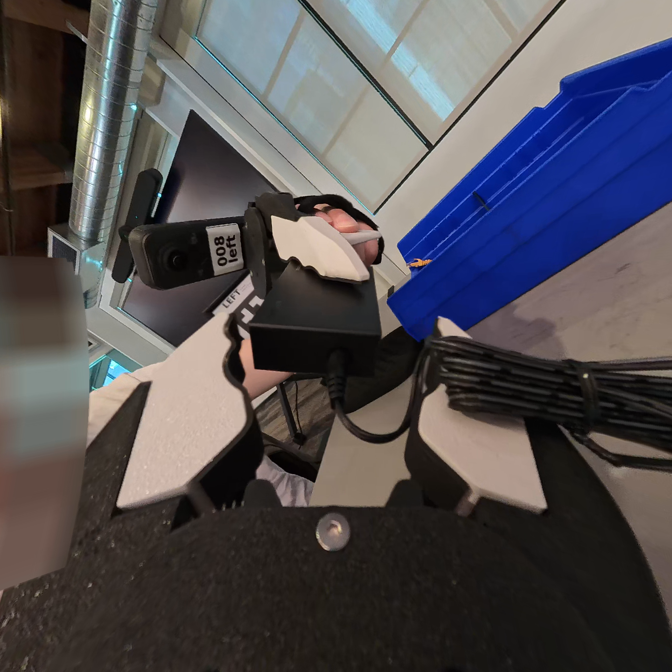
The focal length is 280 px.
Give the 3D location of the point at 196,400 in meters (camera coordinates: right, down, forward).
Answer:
(-0.038, 0.018, 0.078)

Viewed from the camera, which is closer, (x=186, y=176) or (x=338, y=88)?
(x=186, y=176)

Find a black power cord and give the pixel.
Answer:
[363, 432]

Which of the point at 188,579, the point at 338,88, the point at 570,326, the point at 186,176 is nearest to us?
the point at 188,579

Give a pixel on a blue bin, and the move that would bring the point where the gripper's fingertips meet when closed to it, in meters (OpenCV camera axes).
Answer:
(545, 218), offset (0.192, -0.097, 0.115)

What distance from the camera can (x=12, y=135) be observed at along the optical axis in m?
2.350

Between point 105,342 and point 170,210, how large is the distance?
3131mm

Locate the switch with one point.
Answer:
[316, 320]

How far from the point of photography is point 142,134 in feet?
9.080

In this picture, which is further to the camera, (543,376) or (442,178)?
(442,178)

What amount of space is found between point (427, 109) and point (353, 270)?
111.84 inches

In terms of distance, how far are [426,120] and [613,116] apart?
2661 mm

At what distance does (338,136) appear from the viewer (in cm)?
250.5

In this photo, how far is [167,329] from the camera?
231.6 centimetres

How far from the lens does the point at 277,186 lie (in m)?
2.589

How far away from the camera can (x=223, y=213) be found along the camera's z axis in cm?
168.0

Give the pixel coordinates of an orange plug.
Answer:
(418, 261)

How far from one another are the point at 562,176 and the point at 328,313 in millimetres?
256

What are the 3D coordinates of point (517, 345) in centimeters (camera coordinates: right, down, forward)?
(17.3, 1.0, 26.9)

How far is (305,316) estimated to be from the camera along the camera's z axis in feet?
0.383

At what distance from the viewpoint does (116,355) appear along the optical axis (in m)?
4.015
